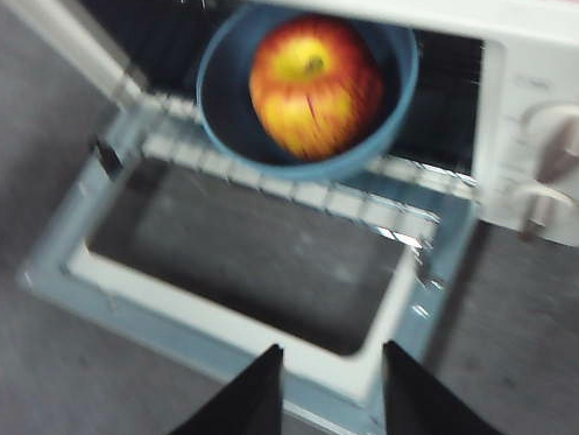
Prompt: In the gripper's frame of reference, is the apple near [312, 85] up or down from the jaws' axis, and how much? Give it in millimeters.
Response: up by 45 mm

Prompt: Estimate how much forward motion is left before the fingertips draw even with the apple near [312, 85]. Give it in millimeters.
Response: 182 mm

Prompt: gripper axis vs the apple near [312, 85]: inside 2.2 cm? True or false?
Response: false

